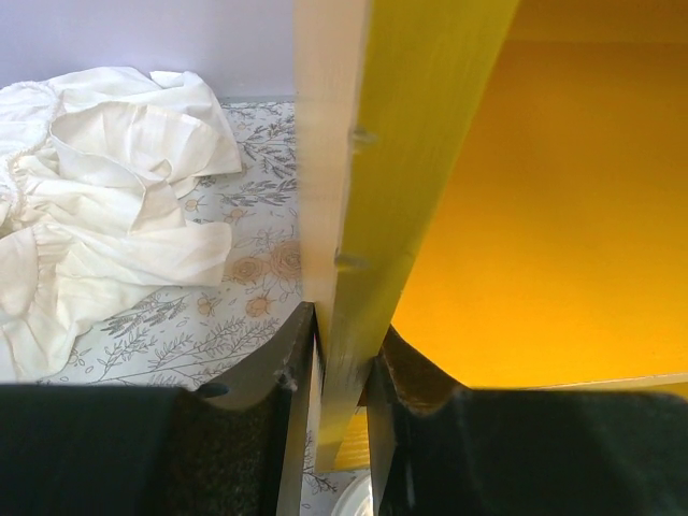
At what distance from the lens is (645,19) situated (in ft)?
0.900

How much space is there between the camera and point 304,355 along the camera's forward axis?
9.8cm

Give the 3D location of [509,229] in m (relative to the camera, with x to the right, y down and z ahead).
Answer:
(0.071, -0.015, 0.182)

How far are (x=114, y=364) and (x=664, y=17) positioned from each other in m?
0.467

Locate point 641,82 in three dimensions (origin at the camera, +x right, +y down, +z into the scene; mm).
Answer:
(181, -112, 254)

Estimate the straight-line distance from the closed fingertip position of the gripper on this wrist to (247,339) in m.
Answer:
0.216

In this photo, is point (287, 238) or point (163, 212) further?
point (287, 238)

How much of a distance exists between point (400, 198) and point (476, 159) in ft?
0.526

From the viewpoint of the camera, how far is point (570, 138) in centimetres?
22.0

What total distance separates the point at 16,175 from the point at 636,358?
0.413m

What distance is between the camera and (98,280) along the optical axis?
33.7 centimetres

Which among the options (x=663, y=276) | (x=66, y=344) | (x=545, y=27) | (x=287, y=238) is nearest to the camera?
(x=663, y=276)

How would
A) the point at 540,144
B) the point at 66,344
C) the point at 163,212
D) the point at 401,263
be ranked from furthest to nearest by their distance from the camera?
the point at 163,212 → the point at 66,344 → the point at 540,144 → the point at 401,263

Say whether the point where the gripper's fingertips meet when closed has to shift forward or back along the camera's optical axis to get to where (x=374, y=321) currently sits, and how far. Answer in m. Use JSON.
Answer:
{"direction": "back", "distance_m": 0.063}

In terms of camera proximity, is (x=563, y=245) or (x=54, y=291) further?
(x=54, y=291)

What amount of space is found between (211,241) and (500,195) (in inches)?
9.79

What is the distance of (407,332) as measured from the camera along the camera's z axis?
0.506 feet

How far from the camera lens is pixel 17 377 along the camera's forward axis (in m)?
0.299

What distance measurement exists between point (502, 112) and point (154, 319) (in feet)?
0.996

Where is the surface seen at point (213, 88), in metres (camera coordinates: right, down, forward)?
(-0.164, -0.215, 0.509)

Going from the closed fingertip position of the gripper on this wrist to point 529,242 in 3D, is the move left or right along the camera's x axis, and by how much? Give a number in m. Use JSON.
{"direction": "right", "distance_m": 0.082}

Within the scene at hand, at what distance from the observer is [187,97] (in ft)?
1.461

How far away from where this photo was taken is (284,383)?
0.262 feet

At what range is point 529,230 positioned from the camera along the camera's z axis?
0.598ft

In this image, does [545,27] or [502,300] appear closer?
[502,300]

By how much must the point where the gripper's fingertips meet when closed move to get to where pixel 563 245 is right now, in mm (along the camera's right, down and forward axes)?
(97, -26, 29)

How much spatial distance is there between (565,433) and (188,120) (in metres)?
0.442
